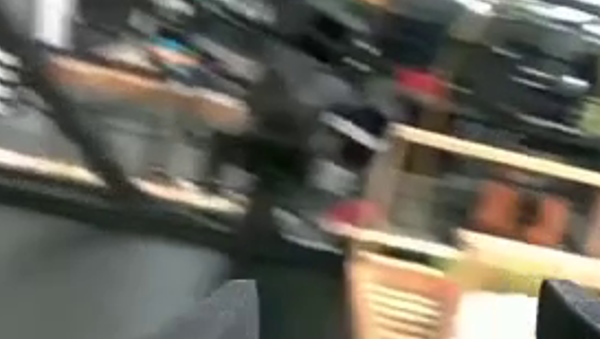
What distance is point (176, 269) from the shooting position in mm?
685

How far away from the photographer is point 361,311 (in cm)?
65.0

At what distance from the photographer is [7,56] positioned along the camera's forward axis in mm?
741

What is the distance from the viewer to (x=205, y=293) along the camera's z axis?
25.50 inches

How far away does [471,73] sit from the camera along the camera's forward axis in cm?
378.1

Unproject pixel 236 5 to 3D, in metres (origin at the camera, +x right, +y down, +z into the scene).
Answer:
(-0.049, -0.129, 0.578)

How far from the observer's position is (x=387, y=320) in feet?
2.054

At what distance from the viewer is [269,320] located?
617mm

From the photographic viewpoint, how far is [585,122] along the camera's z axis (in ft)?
12.608

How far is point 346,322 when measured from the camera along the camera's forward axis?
2.130 ft

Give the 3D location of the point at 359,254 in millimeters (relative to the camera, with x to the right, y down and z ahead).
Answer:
(62, 88, 737)

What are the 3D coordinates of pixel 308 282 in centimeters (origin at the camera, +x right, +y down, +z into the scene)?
(1.0, 11.4, 72.2)
